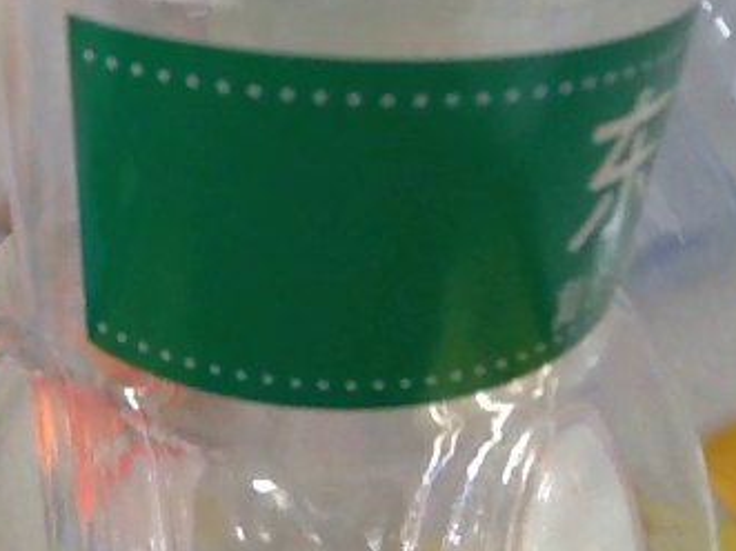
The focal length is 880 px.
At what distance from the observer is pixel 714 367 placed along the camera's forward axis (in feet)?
0.91

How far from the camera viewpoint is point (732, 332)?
0.914 ft

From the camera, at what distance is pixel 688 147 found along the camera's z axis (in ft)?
0.91

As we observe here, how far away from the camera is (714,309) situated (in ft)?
0.93

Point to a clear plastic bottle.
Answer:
(365, 201)

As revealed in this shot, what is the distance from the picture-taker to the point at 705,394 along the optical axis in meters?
0.28

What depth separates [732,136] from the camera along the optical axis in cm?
29.2
